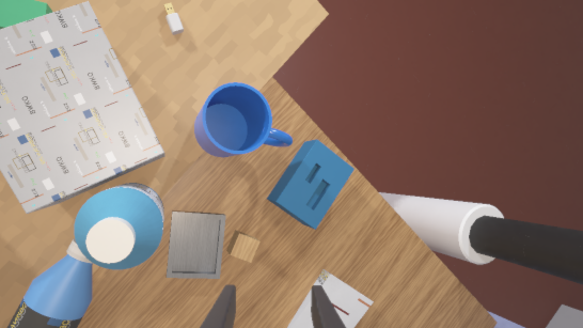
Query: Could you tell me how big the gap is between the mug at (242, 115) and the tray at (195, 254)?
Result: Roughly 7 centimetres
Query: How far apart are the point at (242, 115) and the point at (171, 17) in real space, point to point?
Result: Roughly 13 centimetres
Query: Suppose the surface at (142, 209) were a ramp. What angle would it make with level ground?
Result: Roughly 59 degrees
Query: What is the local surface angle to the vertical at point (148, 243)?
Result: Roughly 31 degrees
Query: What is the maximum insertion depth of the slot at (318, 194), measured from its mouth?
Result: Roughly 1 centimetre
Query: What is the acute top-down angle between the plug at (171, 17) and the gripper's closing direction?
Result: Roughly 68 degrees
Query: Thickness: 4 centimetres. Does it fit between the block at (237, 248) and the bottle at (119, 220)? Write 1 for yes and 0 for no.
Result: 1
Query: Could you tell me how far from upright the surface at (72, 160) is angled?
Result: Roughly 90 degrees
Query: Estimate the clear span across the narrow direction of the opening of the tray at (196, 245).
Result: Roughly 5 centimetres
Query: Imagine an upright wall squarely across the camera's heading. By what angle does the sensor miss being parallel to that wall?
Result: Roughly 71 degrees
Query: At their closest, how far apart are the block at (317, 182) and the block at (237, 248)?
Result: Roughly 5 centimetres
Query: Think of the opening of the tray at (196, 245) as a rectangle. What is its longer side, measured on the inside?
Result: Roughly 6 centimetres
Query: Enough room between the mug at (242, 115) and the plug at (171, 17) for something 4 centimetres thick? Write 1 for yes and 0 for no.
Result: 1
